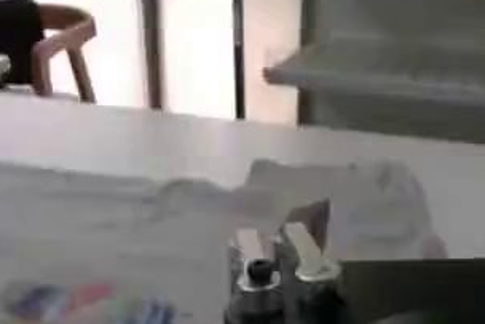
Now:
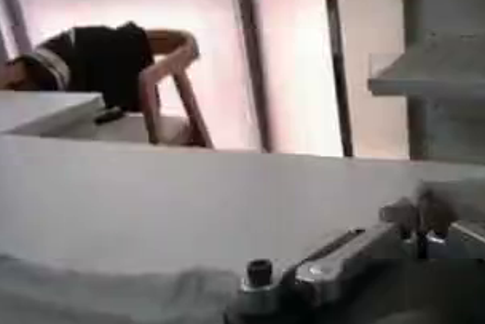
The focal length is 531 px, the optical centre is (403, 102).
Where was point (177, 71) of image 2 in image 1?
[72, 47]
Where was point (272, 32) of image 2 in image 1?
[172, 20]
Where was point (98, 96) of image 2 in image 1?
[4, 59]
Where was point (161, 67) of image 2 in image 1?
[56, 42]
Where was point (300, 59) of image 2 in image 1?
[198, 49]
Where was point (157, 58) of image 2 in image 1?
[49, 32]
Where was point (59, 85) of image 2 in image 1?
out of view
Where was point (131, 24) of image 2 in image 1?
out of view
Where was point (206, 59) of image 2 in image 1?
[102, 38]
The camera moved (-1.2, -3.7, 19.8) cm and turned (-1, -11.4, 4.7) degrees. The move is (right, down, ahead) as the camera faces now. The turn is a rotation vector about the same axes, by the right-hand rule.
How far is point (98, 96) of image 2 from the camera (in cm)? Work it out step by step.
Same point in image 1: (4, 59)
Lens distortion: too large to triangulate
Depth by eye ≈ 92.4 cm
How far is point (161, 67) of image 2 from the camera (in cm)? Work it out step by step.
Same point in image 1: (56, 42)
Lens distortion: too large to triangulate
Depth by eye ≈ 150.4 cm
